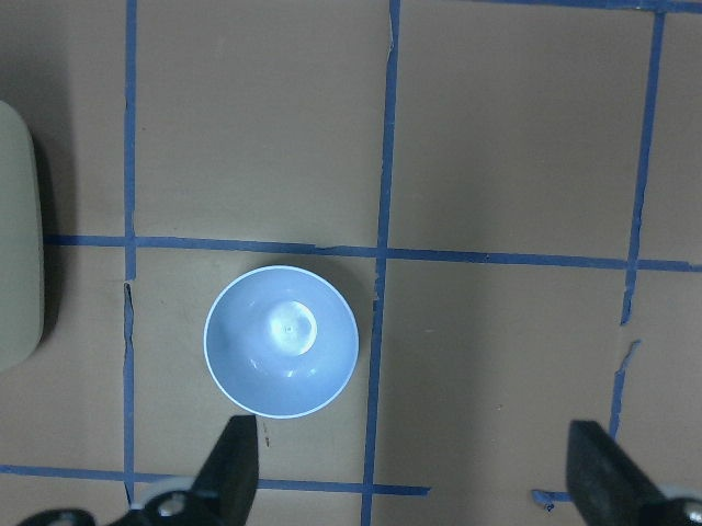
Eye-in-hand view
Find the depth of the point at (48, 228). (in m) Approx. 0.495 m
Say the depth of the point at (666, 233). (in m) Approx. 0.486 m
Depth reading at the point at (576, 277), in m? Approx. 0.493 m
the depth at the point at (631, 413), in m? Approx. 0.507 m
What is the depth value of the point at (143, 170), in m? Approx. 0.488 m
